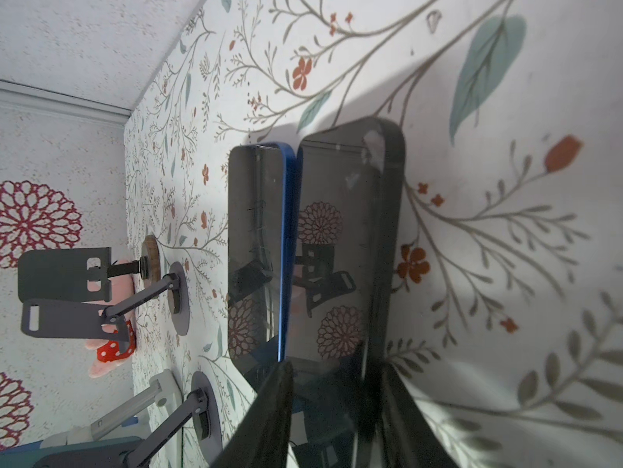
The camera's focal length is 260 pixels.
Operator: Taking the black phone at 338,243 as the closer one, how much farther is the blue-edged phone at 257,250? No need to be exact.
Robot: Approximately 0.06 metres.
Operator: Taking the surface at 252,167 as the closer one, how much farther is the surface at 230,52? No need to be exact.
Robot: Approximately 0.04 metres.
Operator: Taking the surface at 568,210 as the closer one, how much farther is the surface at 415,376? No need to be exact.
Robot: Approximately 0.04 metres.
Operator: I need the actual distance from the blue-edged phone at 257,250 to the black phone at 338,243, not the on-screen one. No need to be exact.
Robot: Somewhere around 0.07 metres.
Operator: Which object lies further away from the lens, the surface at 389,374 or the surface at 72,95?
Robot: The surface at 72,95 is the farther one.
